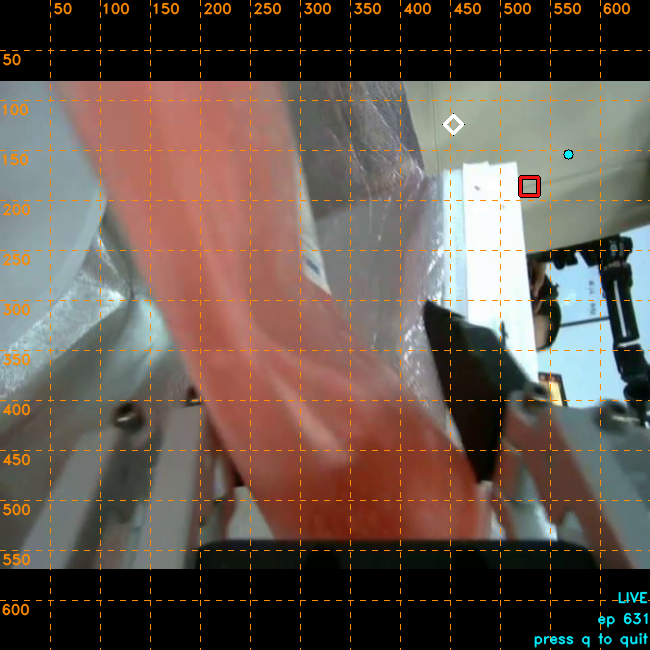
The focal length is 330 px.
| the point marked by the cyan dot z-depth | 53 cm |
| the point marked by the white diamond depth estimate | 61 cm |
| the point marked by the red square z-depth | 57 cm |
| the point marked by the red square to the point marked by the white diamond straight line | 16 cm |
